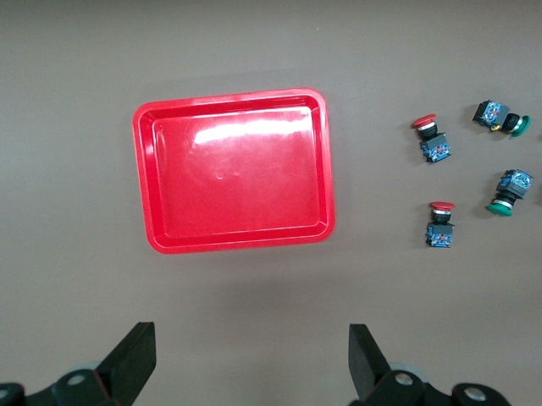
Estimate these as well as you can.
Where along the depth axis is point x=319, y=23, counting from the camera? Reply in plain English.

Depth: 55.9 centimetres.

Find the distance between point x=181, y=284 and the camera. Reply in plain English.

Estimated at 61.1 centimetres.

Please report the distance between the lens and point x=260, y=71. Reply in plain English.

I'd say 56.9 centimetres.

How much distance lies between point x=260, y=71 and point x=319, y=23, point to point? Reply in plain English.

About 13.0 centimetres apart.

How far apart, point to point, are point x=496, y=363 and point x=218, y=134? Reply in plain English.

I get 67.3 centimetres.

What distance is point x=496, y=363 from the camera at? Reply in plain English.

Roughly 61.7 centimetres from the viewpoint.

Please tell me the depth of point x=501, y=117 as seen from the camera. Reply in plain English.

Somewhere near 54.6 centimetres.

